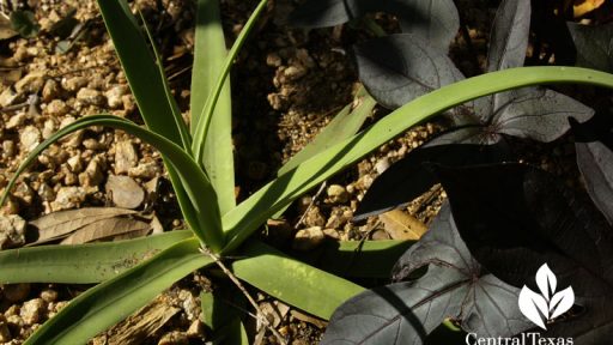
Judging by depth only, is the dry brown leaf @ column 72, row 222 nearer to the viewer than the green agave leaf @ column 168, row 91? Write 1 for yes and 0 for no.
0
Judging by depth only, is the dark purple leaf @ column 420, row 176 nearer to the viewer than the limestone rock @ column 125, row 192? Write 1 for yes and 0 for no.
1
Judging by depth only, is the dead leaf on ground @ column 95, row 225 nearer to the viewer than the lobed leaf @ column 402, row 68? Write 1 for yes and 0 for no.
0
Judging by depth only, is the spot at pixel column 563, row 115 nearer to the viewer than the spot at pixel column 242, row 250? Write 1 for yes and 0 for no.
1
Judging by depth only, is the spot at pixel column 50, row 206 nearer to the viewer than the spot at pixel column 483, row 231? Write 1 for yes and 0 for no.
0
